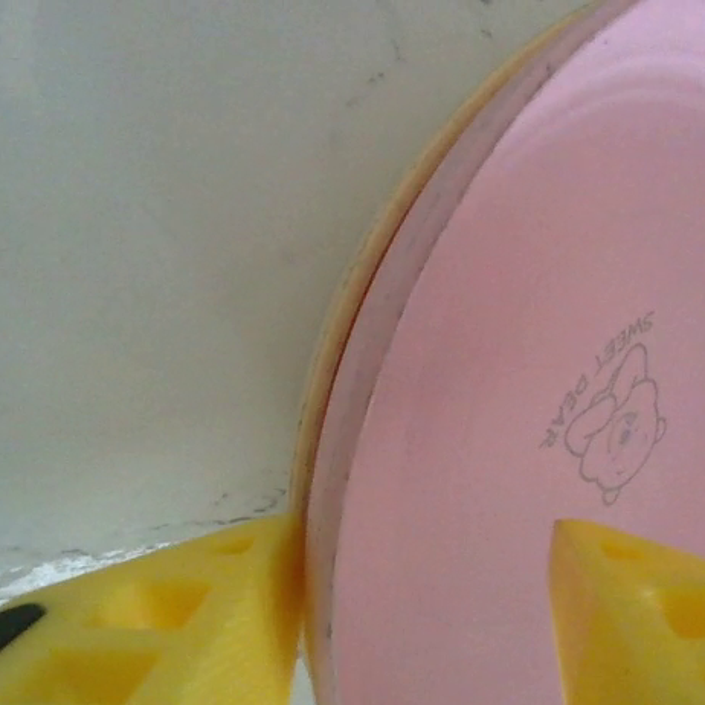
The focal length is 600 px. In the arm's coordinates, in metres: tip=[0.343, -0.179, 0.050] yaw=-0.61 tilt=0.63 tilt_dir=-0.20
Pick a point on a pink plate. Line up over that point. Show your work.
Pink plate: pixel (618, 327)
Going straight down, the gripper lands at: (366, 495)
Error right in the image ≈ 0.069 m
Error up in the image ≈ 0.024 m
Image right, in the arm's axes = (cos(yaw), sin(yaw)) = (cos(-0.61), sin(-0.61)) = (0.820, -0.573)
Image up, in the arm's axes = (-sin(yaw), cos(yaw)) = (0.573, 0.820)
Move = error right × image right + error up × image up = 0.069 × (0.820, -0.573) + 0.024 × (0.573, 0.820) = (0.070, -0.020) m
New position = tip + move = (0.343, -0.179) + (0.070, -0.020) = (0.413, -0.199) m
Distance to move = √(0.070² + (-0.020)²) = 0.073 m
Lined up before moving (within 0.02 m)? 0.073 ≥ 0.02, so no
